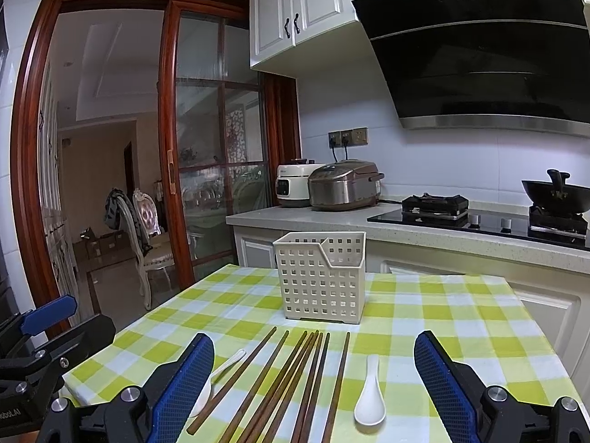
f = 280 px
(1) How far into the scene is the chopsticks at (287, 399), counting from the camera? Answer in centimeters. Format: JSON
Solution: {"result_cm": 31.8}
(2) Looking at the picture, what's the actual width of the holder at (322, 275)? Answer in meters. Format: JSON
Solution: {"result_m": 0.148}
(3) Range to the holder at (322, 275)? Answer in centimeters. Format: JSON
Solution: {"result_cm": 46.8}
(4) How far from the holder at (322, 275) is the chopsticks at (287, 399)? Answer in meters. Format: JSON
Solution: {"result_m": 0.216}
